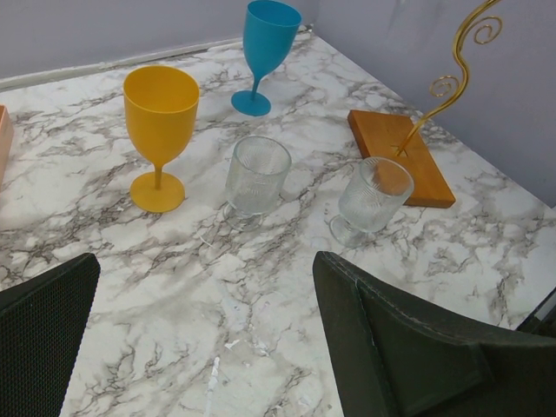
- the goblet near (x=159, y=87) left-right relation to gripper: left
- the goblet near (x=159, y=87) observed depth: 43 centimetres
- gripper advance to level with the marble near (x=202, y=345): 7 centimetres
